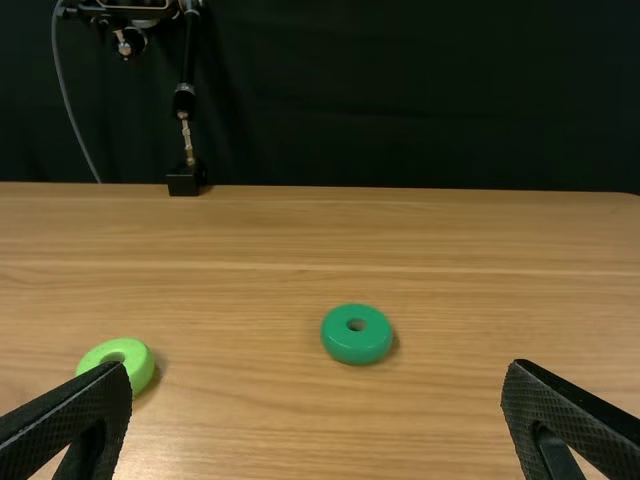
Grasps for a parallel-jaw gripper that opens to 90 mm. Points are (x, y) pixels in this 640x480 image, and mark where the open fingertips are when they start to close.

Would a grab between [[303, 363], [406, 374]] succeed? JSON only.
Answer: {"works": false, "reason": "slips"}

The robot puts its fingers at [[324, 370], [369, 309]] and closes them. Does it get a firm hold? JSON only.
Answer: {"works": true}

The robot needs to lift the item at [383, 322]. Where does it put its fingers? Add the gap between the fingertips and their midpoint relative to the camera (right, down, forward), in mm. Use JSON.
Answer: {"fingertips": [[309, 335], [404, 345]], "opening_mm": 78, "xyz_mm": [35, 82, 323]}

